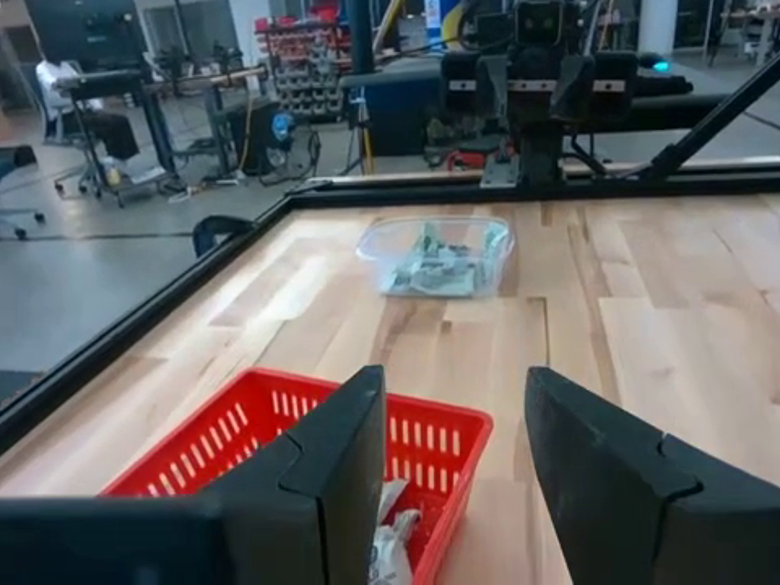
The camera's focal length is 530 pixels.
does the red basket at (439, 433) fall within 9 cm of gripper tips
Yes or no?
No.
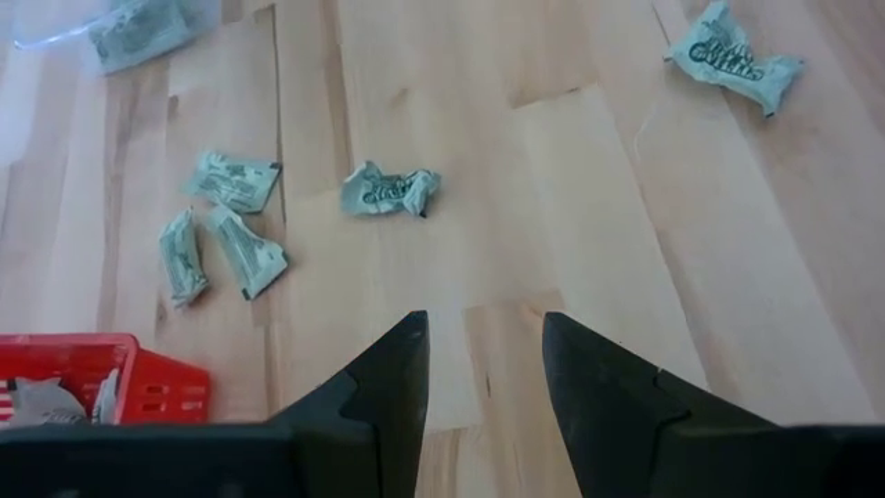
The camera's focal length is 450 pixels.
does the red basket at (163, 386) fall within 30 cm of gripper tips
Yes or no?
Yes.
